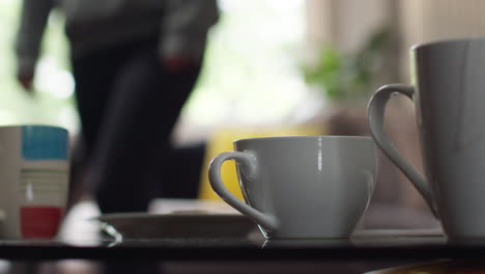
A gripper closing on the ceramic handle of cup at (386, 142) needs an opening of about 1.5 in.
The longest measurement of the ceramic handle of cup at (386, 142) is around 3.9 in.
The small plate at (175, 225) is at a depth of 28.8 in.
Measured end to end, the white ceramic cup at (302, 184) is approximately 4.3 in.
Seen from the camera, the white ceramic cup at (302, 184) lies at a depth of 25.6 in.
